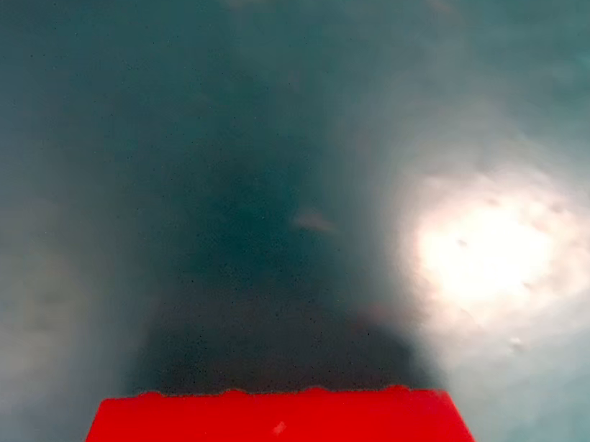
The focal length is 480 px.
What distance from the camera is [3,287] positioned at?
90mm

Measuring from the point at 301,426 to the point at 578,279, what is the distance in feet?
0.188

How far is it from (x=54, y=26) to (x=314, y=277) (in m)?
0.060

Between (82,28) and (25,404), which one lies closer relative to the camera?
(82,28)

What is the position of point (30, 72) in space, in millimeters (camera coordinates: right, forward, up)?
(-44, 76, 23)

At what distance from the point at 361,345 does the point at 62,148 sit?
2.58 inches

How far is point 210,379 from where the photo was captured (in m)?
0.099

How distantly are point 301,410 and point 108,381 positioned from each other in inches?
1.61

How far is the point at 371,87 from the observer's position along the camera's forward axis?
0.080m

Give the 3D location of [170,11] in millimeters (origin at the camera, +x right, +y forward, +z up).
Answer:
(-20, 74, 31)

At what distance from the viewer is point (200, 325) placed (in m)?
0.095

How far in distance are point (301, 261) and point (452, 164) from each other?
31mm

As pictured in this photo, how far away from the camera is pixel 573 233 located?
9.1 centimetres

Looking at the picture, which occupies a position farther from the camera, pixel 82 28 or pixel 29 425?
pixel 29 425

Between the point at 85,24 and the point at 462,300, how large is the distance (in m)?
0.081

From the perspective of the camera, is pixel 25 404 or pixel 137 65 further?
pixel 25 404

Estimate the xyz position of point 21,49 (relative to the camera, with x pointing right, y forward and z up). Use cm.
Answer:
(-4.5, 7.5, 2.6)

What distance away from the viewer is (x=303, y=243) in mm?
89

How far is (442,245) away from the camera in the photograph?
91mm

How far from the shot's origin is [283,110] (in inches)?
3.17

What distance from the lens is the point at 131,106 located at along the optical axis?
7.9cm
